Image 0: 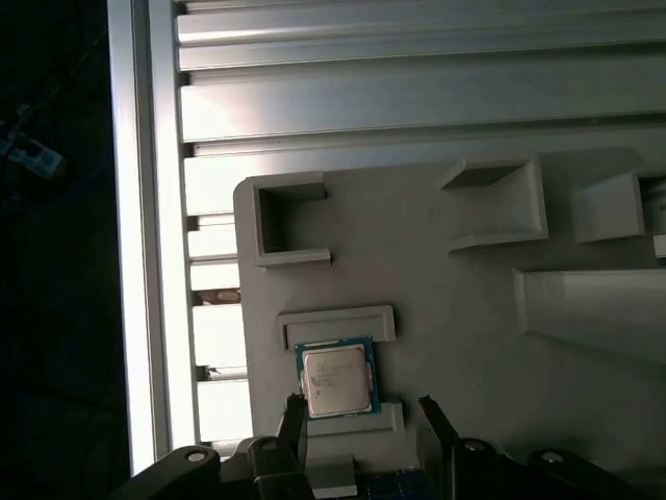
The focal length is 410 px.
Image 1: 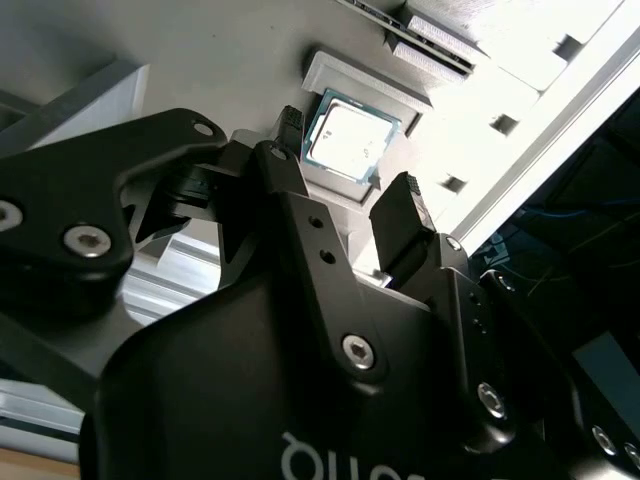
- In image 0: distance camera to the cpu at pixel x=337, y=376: 198 mm.
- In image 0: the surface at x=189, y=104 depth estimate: 224 mm.
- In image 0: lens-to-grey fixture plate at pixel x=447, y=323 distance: 212 mm.
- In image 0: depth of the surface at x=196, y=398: 218 mm.
